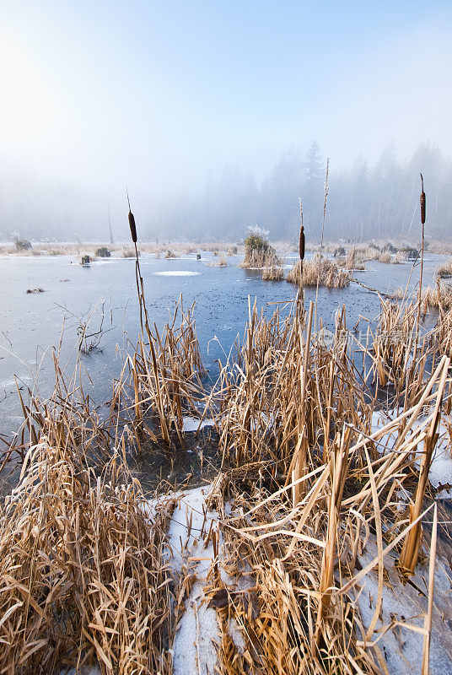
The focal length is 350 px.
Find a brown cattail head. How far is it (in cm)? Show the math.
Pixel: (422, 202)
Opposite edges: (421, 174), (422, 224)
Span in pixels = sqrt((422 - 421)**2 + (224 - 174)**2) = 50 px
Actual span ~ 23.0 cm
Depth = focal length * actual span / span in pixels = 350 * 23.0 / 50 = 161.0 cm
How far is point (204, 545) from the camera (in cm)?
161.3
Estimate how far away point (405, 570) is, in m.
1.52
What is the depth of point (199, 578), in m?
1.54
